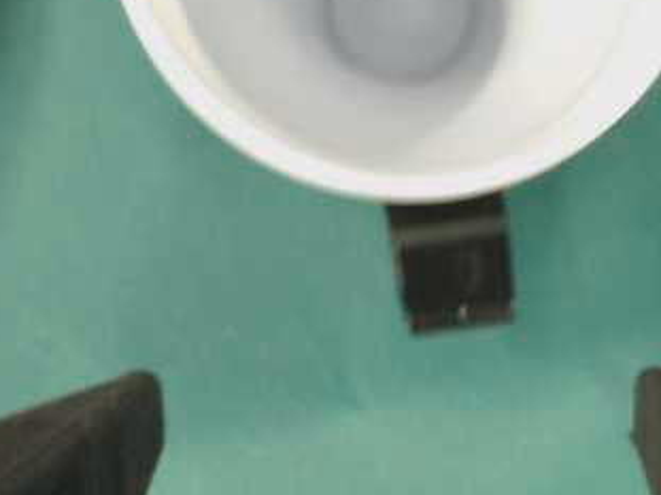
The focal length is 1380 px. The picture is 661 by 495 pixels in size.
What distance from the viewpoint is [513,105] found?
0.217 meters

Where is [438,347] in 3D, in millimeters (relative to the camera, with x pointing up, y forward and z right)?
(-19, 266, 21)

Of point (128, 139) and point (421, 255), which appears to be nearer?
point (421, 255)

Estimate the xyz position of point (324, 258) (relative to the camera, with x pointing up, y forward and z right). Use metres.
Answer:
(-0.002, 0.268, -0.001)

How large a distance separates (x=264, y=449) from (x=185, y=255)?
4.0cm

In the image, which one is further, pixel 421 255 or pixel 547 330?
pixel 547 330

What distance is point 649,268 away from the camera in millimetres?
265

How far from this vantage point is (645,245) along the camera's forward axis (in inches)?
10.46

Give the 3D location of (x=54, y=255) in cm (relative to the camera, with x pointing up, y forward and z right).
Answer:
(-0.2, 27.1, -5.3)

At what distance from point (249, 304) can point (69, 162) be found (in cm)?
4.4

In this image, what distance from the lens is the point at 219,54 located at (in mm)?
203

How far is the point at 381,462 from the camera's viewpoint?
0.265 meters

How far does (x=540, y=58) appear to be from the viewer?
0.722 ft

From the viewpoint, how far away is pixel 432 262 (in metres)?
0.209

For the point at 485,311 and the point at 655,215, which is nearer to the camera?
the point at 485,311

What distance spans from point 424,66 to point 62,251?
78 mm

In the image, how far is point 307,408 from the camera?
0.875 feet

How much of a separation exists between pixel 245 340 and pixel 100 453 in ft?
0.438

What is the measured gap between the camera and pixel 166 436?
268mm

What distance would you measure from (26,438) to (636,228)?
0.554 ft

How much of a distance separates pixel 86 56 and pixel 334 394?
0.265 feet
